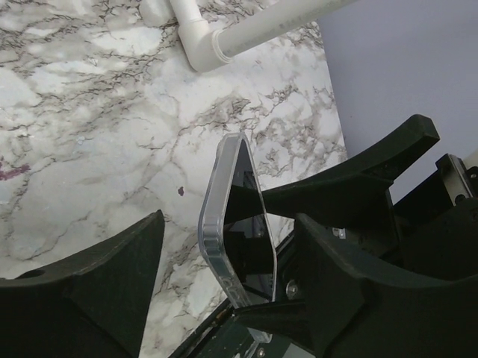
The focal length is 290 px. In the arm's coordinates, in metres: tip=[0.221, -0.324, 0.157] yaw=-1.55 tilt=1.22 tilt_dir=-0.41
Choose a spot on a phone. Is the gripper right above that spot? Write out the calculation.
Phone: pixel (236, 246)
Where the gripper would land: (228, 219)
Offset right in the picture: about -0.002 m
Offset up in the picture: about -0.013 m
Picture right, in the arm's axes = (cos(yaw), sin(yaw)) = (cos(-1.55), sin(-1.55)) = (0.021, -1.000)
Picture up, in the arm's axes = (-sin(yaw), cos(yaw)) = (1.000, 0.021)
Move = offset right * picture right + offset up * picture up = -0.002 * (0.021, -1.000) + (-0.013) * (1.000, 0.021) = (-0.013, 0.002) m
Goal = tip + move = (0.221, -0.324) + (-0.013, 0.002) = (0.208, -0.322) m
Distance to move = sqrt((-0.013)^2 + 0.002^2) = 0.013 m
Lined up (within 0.02 m)? 0.013 < 0.02, so yes
